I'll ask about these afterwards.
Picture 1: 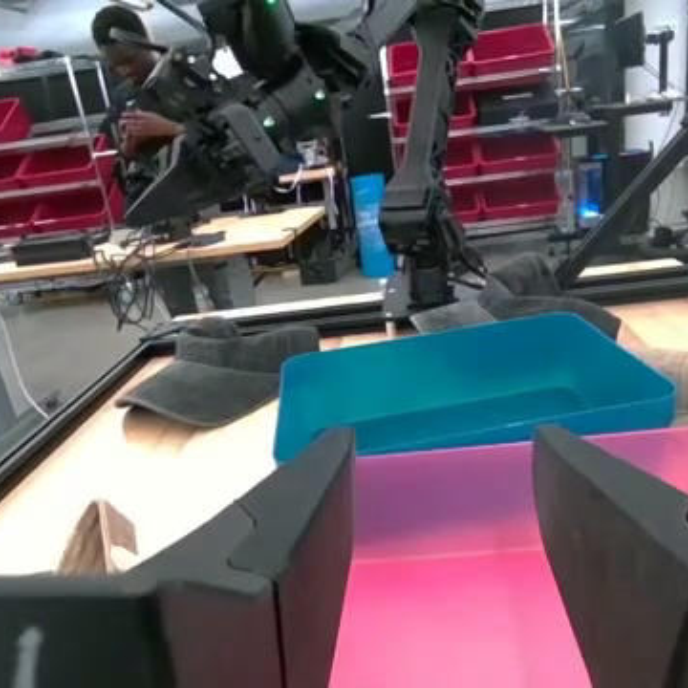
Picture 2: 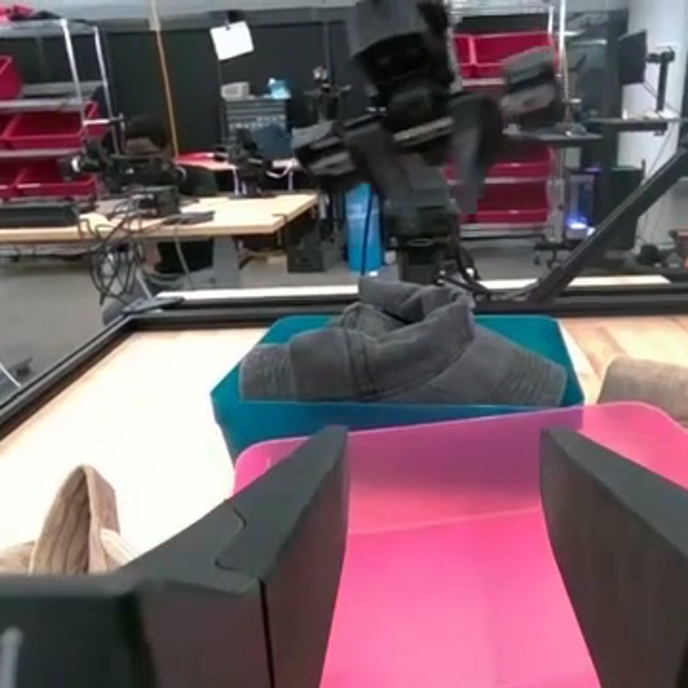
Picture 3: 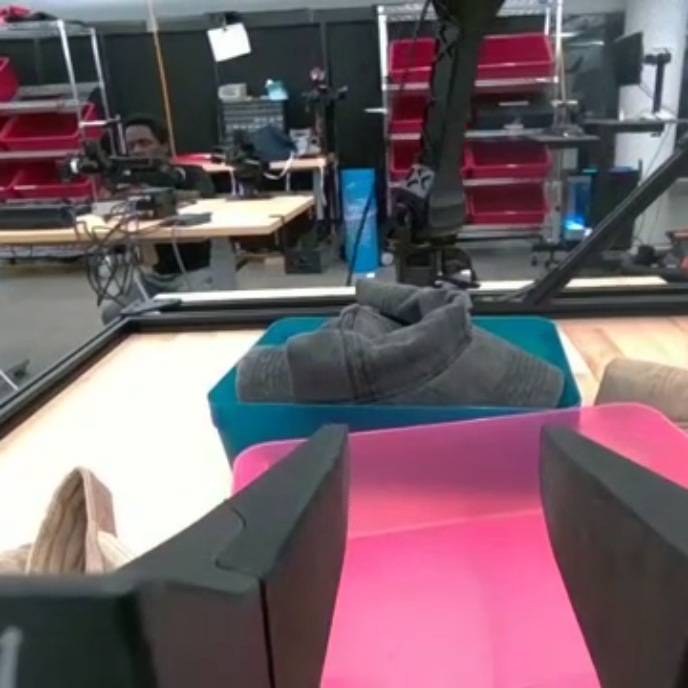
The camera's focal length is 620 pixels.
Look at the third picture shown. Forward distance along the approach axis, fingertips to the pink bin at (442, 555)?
Around 8.3 inches

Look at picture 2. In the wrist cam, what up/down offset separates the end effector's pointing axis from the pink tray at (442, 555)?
Down 7.4 inches

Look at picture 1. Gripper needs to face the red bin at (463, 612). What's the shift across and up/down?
Right 1.1 inches; down 7.5 inches

